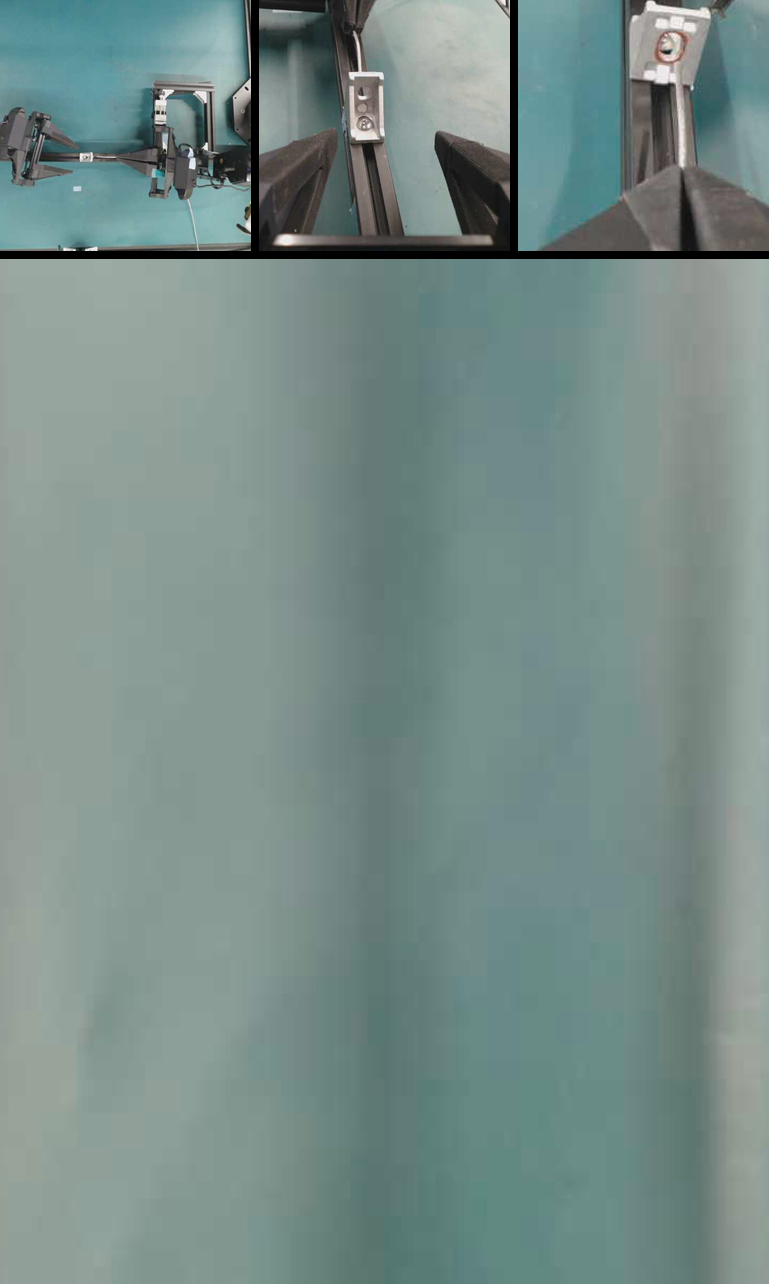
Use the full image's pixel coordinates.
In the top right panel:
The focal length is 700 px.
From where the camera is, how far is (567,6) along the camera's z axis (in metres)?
0.30

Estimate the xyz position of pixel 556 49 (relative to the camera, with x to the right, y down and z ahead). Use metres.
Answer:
(-0.034, -0.030, 0.279)

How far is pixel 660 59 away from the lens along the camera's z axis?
0.21 m

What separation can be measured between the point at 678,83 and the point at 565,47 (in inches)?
3.07

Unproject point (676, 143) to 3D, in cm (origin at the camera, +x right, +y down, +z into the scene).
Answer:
(1.0, 0.5, 20.3)

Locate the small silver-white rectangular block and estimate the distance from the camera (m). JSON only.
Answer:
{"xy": [670, 43], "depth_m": 0.209}

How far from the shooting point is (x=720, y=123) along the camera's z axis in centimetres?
26.7

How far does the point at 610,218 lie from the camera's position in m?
0.11

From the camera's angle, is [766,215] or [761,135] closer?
[766,215]

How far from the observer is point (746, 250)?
3.63 inches

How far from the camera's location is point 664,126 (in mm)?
211

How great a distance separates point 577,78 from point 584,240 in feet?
0.58

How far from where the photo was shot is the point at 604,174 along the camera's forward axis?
24.0cm

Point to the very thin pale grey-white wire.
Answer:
(681, 133)

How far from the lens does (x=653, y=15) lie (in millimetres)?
202

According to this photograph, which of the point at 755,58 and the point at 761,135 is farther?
the point at 755,58

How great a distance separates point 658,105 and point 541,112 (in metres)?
0.06

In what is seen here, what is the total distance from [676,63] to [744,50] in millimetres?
94

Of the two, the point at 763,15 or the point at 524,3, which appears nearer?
the point at 524,3
